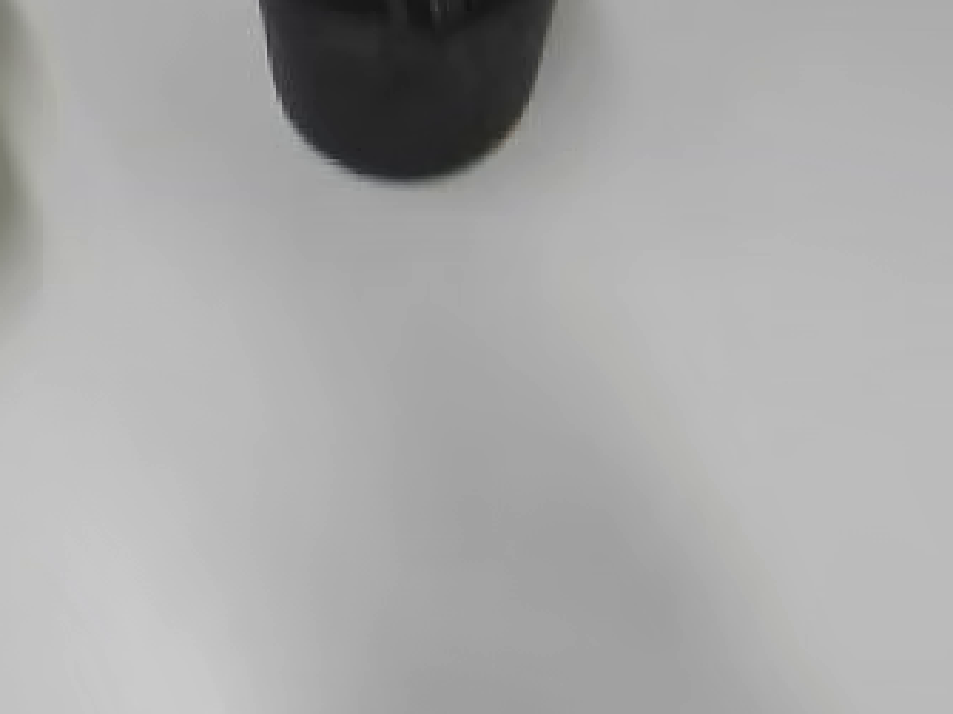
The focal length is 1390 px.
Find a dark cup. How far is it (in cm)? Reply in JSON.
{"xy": [396, 98], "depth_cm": 35.1}
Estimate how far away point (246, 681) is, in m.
0.39
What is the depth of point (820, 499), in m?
0.40
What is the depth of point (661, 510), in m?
0.40
